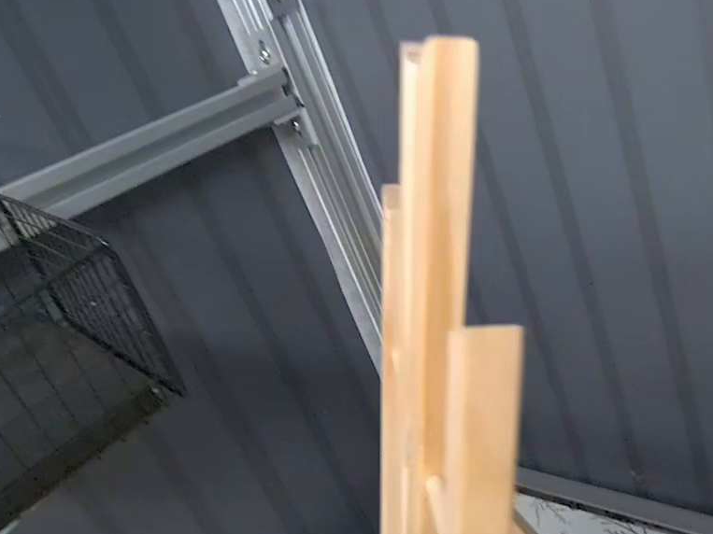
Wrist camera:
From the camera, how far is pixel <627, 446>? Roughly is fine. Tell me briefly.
In this image, the depth of pixel <627, 446> is roughly 47 centimeters.
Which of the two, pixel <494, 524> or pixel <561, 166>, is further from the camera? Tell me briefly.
Of the two, pixel <494, 524> and pixel <561, 166>, the farther is pixel <561, 166>.
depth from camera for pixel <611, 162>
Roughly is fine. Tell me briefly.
From the lens, pixel <611, 162> is about 38 centimeters away.
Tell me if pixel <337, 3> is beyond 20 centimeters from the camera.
yes
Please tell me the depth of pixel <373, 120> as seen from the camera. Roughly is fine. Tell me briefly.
The distance between the lens and pixel <373, 120> is 51 centimeters.
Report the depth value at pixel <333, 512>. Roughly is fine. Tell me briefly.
The estimated depth of pixel <333, 512> from the camera is 57 centimeters.
